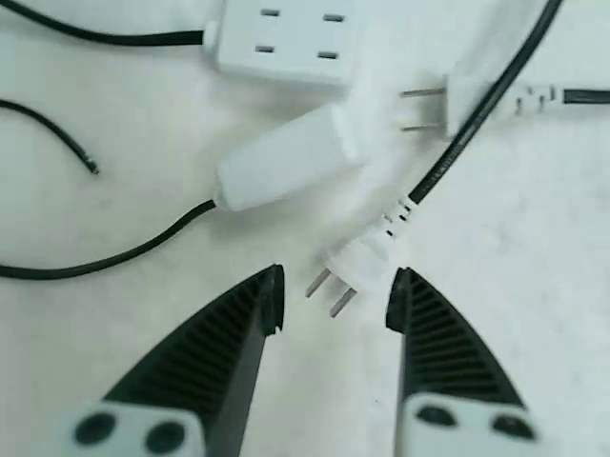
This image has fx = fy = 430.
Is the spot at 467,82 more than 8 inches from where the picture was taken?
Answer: no
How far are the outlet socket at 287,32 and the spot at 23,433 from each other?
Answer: 21.0 centimeters
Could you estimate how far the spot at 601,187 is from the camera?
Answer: 15.8 centimeters
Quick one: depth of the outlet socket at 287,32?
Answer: 15.9 centimeters
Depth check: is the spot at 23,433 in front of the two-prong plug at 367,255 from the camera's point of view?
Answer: no
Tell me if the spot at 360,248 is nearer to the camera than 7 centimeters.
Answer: no
